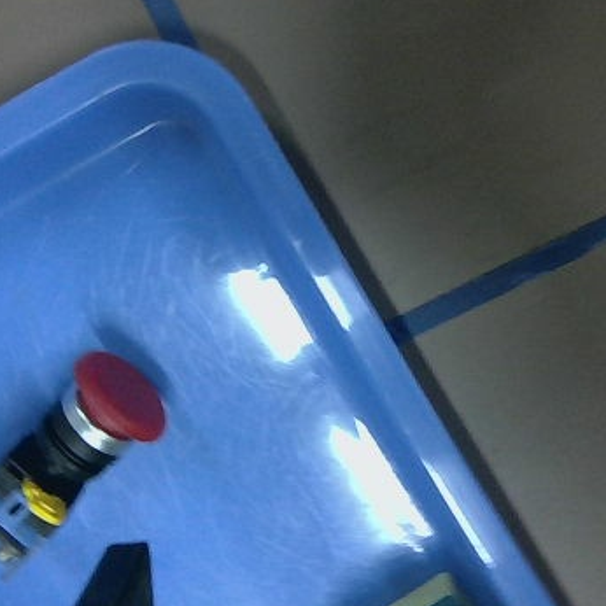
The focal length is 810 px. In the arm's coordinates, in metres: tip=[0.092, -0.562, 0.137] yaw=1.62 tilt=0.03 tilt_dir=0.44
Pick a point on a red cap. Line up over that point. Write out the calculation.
Red cap: pixel (121, 401)
Going straight down, the gripper lands at: (365, 385)
Error right in the image ≈ -0.083 m
Error up in the image ≈ -0.004 m
Image right, in the arm's axes = (cos(yaw), sin(yaw)) = (cos(1.62), sin(1.62)) = (-0.049, 0.999)
Image up, in the arm's axes = (-sin(yaw), cos(yaw)) = (-0.999, -0.049)
Move = error right · image right + error up · image up = -0.083 · (-0.049, 0.999) + (-0.004) · (-0.999, -0.049) = (0.008, -0.083) m
Goal = tip + move = (0.092, -0.562) + (0.008, -0.083) = (0.100, -0.645) m
Length of the move = √(0.008² + (-0.083)²) = 0.083 m
Already lined up (within 0.02 m)? 0.083 ≥ 0.02, so no
